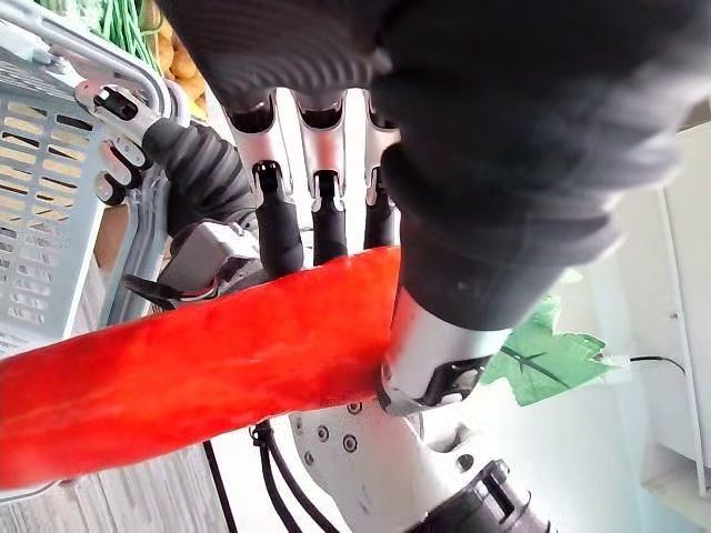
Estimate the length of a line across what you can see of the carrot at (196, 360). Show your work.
Real size ≈ 4.1 cm
Edge pixels: (181, 306), (218, 433)
Size in pixels = √((218 - 181)² + (433 - 306)²) = 132 px
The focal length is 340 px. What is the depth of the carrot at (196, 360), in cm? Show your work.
Distance = focal length × real size / size in pixels = 340 × 4.1 / 132 = 10.6 cm
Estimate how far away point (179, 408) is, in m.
0.10
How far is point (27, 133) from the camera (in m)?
0.27
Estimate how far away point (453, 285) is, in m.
0.07
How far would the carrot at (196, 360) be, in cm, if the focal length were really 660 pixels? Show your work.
Distance = focal length × real size / size in pixels = 660 × 4.1 / 132 = 20.5 cm
